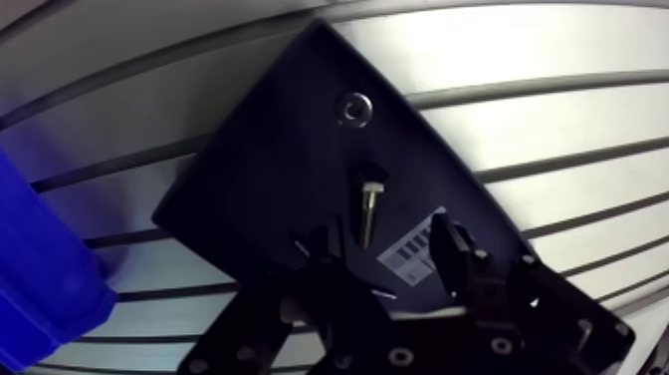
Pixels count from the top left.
Find the depth of the black tray seen at (259, 161).
[A] 7.6 inches
[B] 3.8 inches
[C] 15.2 inches
Answer: A
Nearer to camera: pixel (87, 152), or pixel (300, 349)?
[A] pixel (87, 152)
[B] pixel (300, 349)
Answer: A
how about pixel (290, 222), is it farther than 6.5 inches from the camera
[A] Yes
[B] No
Answer: A
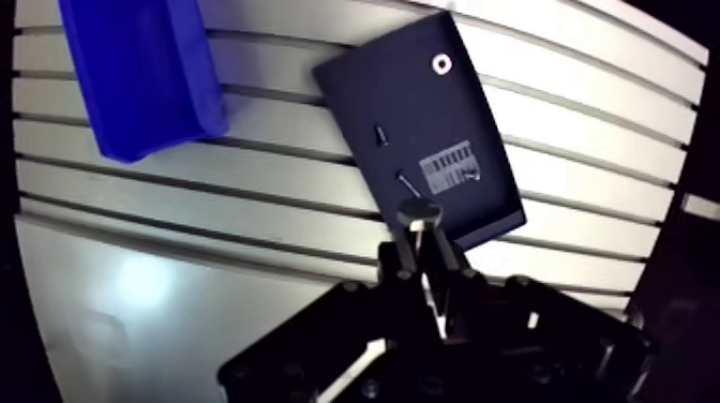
Find the depth of the screw seen at (379, 136).
[A] 6.7 inches
[B] 14.1 inches
[C] 3.2 inches
Answer: B
how about pixel (201, 241), is it farther than 30 inches from the camera
[A] Yes
[B] No
Answer: B
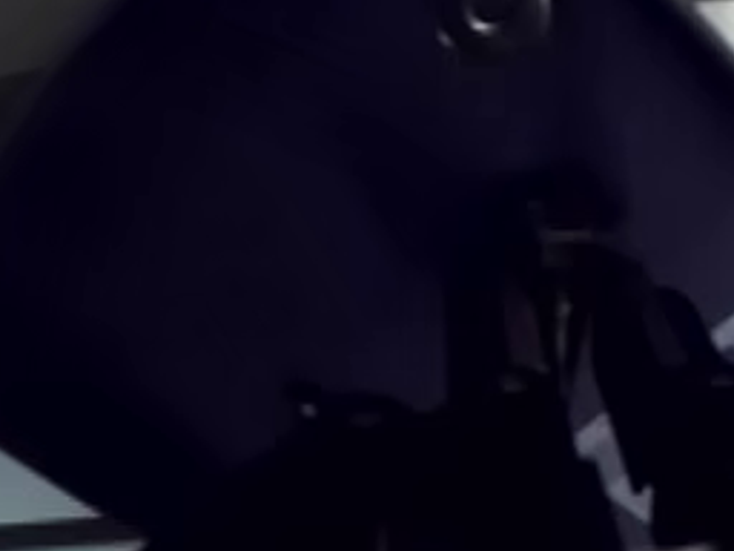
Find the depth of pixel (236, 81).
[A] 6.5 inches
[B] 13.5 inches
[C] 28.0 inches
[D] 58.4 inches
Answer: A
how about pixel (546, 268), is it farther than 10 inches from the camera
[A] No
[B] Yes
Answer: A
